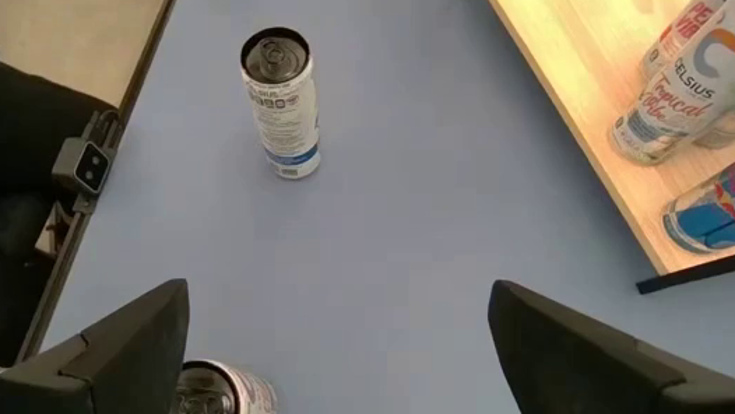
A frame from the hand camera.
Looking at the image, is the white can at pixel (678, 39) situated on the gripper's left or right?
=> right
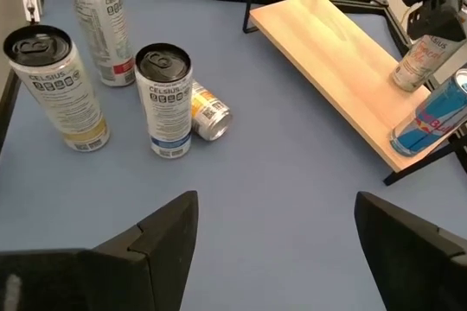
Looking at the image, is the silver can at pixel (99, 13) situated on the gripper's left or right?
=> left
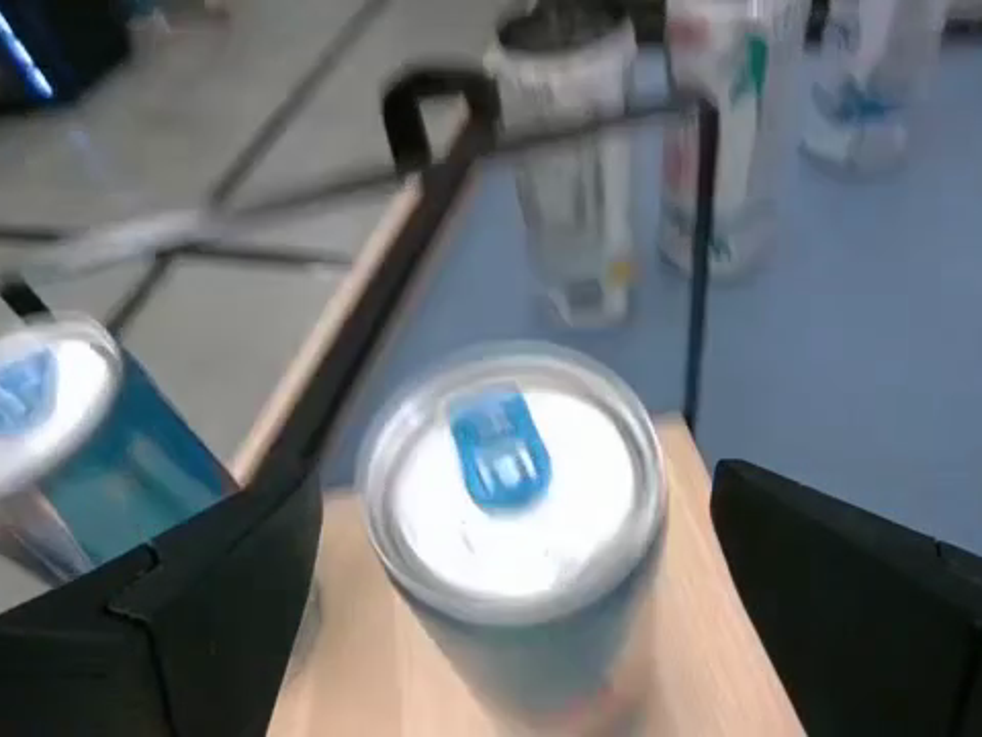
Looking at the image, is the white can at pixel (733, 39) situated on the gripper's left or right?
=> right
